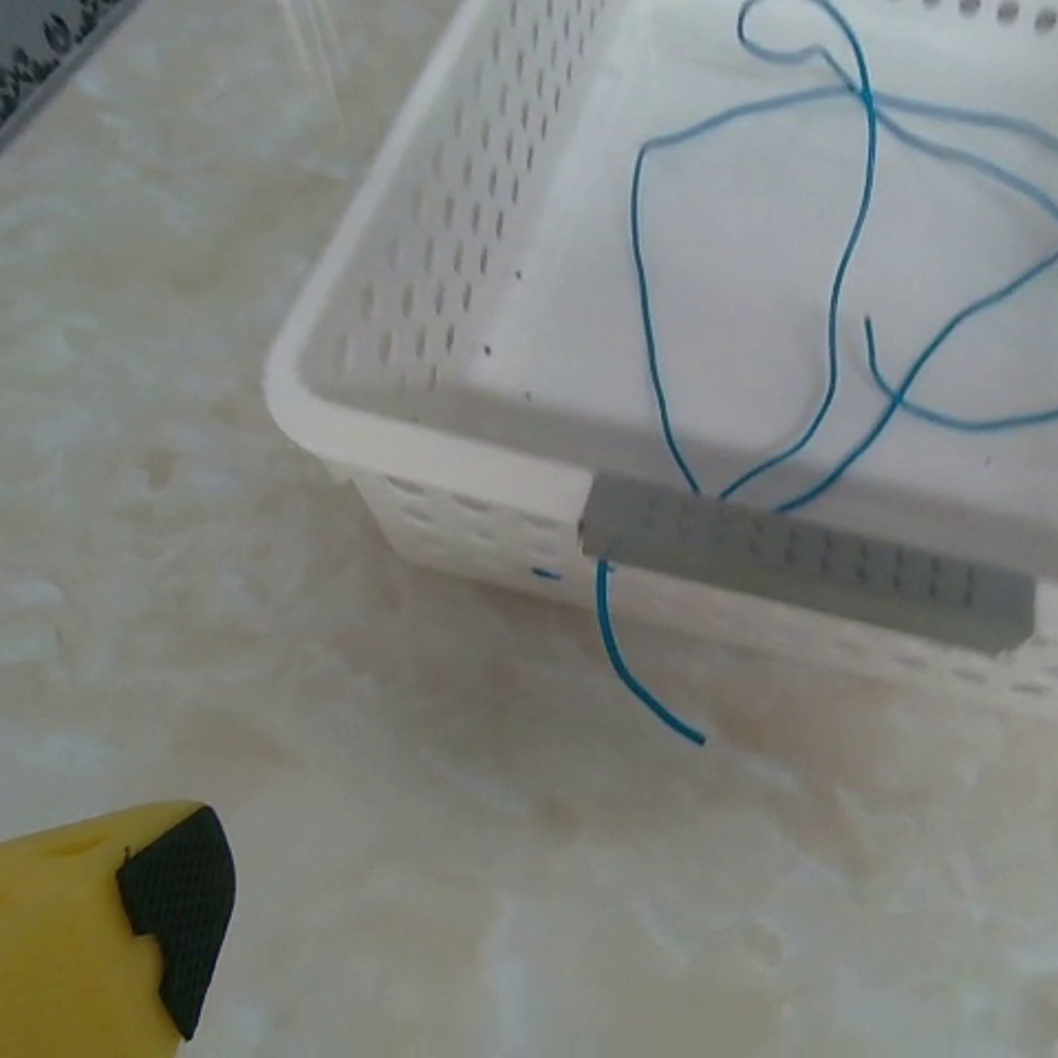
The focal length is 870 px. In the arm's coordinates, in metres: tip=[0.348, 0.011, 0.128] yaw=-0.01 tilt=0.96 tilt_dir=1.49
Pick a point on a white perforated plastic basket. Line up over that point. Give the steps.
White perforated plastic basket: pixel (402, 331)
Spot straight below the gripper: (599, 933)
Error right in the picture ≈ -0.054 m
Error up in the picture ≈ 0.125 m
Picture right, in the arm's axes = (cos(yaw), sin(yaw)) = (cos(-0.01), sin(-0.01)) = (1.000, -0.010)
Picture up, in the arm's axes = (-sin(yaw), cos(yaw)) = (0.010, 1.000)
Move = error right × picture right + error up × picture up = -0.054 × (1.000, -0.010) + 0.125 × (0.010, 1.000) = (-0.053, 0.126) m
Goal = tip + move = (0.348, 0.011) + (-0.053, 0.126) = (0.295, 0.137) m
Length of the move = √((-0.053)² + 0.126²) = 0.137 m
Lined up already (within 0.02 m)? 0.137 ≥ 0.02, so no
